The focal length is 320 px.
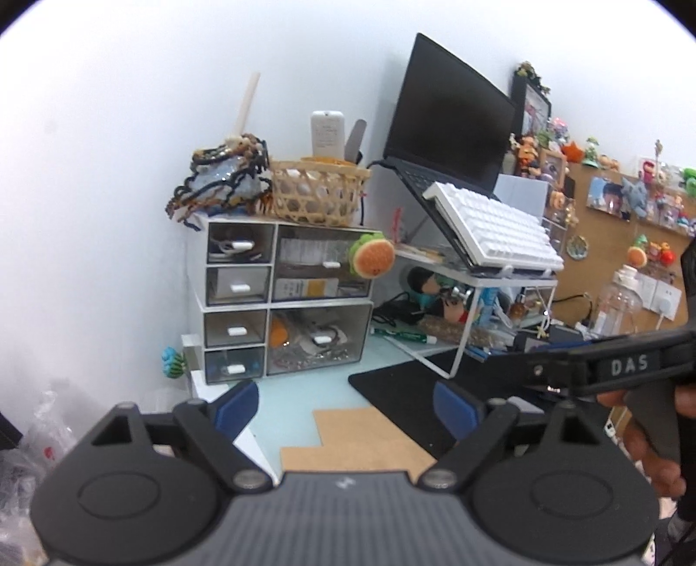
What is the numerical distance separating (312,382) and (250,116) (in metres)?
0.375

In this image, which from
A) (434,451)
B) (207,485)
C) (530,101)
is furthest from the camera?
(530,101)

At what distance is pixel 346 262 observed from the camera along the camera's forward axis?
0.389m

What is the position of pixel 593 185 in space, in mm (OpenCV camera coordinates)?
(712, -348, 670)

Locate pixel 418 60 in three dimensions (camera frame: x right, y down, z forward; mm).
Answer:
(118, -397, 398)

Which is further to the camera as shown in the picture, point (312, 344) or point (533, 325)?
point (533, 325)

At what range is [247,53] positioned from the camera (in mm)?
340

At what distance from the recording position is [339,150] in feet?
1.307

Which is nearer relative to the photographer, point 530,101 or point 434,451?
point 434,451

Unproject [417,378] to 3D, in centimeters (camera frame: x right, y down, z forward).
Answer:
(9.7, 9.7, 41.9)

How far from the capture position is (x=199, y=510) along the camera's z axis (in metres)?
0.046

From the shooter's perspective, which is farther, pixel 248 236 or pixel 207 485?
pixel 248 236

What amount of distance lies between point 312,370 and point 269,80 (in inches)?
16.45

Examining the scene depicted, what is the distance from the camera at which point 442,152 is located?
518mm

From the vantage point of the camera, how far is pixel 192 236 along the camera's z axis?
0.358 m

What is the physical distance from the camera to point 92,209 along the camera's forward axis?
31.4 centimetres

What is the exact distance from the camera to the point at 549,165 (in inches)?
24.50

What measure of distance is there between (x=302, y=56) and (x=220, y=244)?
1.117ft

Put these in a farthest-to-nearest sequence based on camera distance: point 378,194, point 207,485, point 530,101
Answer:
1. point 530,101
2. point 378,194
3. point 207,485

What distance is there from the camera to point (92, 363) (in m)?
0.373

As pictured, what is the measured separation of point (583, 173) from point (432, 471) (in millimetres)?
1018

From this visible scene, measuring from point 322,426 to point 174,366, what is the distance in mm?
246

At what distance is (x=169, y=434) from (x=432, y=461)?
260 millimetres
